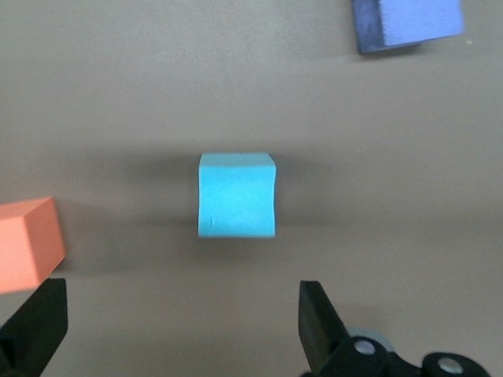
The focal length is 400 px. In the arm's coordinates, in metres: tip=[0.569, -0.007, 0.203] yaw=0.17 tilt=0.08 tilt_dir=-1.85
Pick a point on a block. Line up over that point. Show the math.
Block: pixel (236, 193)
Spot straight below the gripper: (202, 190)
Offset right in the image ≈ 0.026 m
Offset up in the image ≈ -0.003 m
Image right, in the arm's axes = (cos(yaw), sin(yaw)) = (cos(0.17), sin(0.17)) = (0.986, 0.169)
Image up, in the arm's axes = (-sin(yaw), cos(yaw)) = (-0.169, 0.986)
Move = offset right × image right + offset up × image up = 0.026 × (0.986, 0.169) + (-0.003) × (-0.169, 0.986) = (0.026, 0.001) m
New position = tip + move = (0.569, -0.007) + (0.026, 0.001) = (0.595, -0.006) m
Distance to move = √(0.026² + 0.001²) = 0.026 m
Lined up to begin with (within 0.02 m)? 0.026 ≥ 0.02, so no
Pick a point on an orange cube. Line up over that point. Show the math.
Orange cube: pixel (9, 247)
Spot straight below the gripper: (202, 190)
Offset right in the image ≈ -0.159 m
Offset up in the image ≈ -0.047 m
Image right, in the arm's axes = (cos(yaw), sin(yaw)) = (cos(0.17), sin(0.17)) = (0.986, 0.169)
Image up, in the arm's axes = (-sin(yaw), cos(yaw)) = (-0.169, 0.986)
Move = offset right × image right + offset up × image up = -0.159 × (0.986, 0.169) + (-0.047) × (-0.169, 0.986) = (-0.149, -0.073) m
New position = tip + move = (0.569, -0.007) + (-0.149, -0.073) = (0.420, -0.080) m
Distance to move = √((-0.149)² + (-0.073)²) = 0.166 m
Lined up to begin with (within 0.02 m)? 0.166 ≥ 0.02, so no
